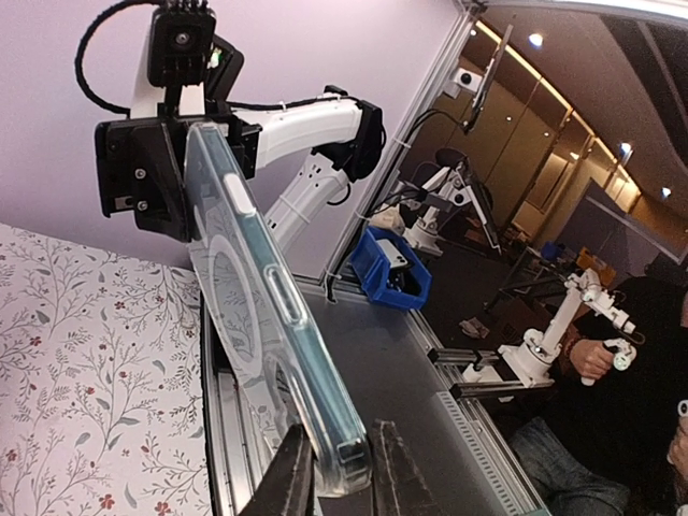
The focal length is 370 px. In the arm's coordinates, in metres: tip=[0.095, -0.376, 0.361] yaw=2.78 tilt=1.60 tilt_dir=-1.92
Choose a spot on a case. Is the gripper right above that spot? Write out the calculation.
Case: pixel (287, 376)
Spot straight below the gripper: (341, 438)
Error right in the picture ≈ -0.020 m
Error up in the picture ≈ 0.010 m
Picture right, in the arm's axes = (cos(yaw), sin(yaw)) = (cos(2.78), sin(2.78)) = (-0.935, 0.354)
Picture up, in the arm's axes = (-sin(yaw), cos(yaw)) = (-0.354, -0.935)
Move = error right · picture right + error up · picture up = -0.020 · (-0.935, 0.354) + 0.010 · (-0.354, -0.935) = (0.015, -0.016) m
Target = tip + move = (0.095, -0.376) + (0.015, -0.016) = (0.110, -0.392) m
Length of the move = √(0.015² + (-0.016)²) = 0.022 m
Lined up (within 0.02 m)? 0.022 ≥ 0.02, so no
